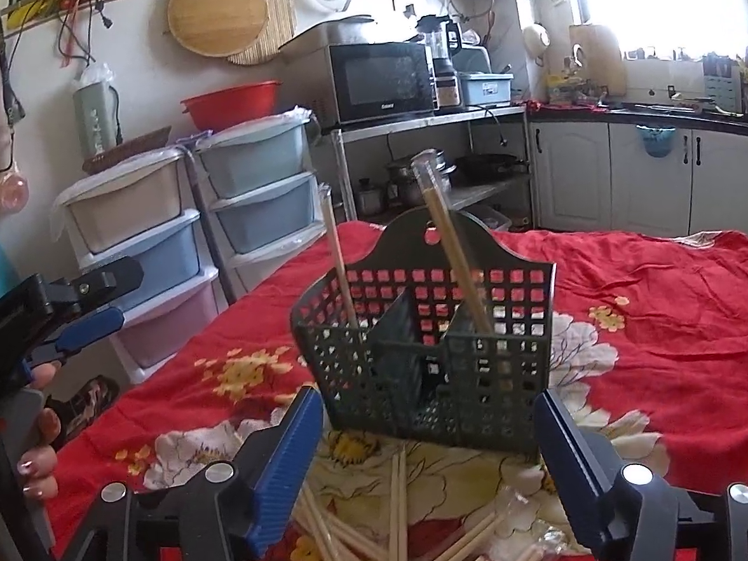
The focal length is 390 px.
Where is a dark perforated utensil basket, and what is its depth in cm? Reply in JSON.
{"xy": [432, 351], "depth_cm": 23.5}
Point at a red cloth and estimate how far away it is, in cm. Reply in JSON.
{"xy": [718, 338], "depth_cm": 30.7}
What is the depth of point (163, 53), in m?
0.84
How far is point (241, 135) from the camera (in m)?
0.83
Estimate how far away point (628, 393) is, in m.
0.28
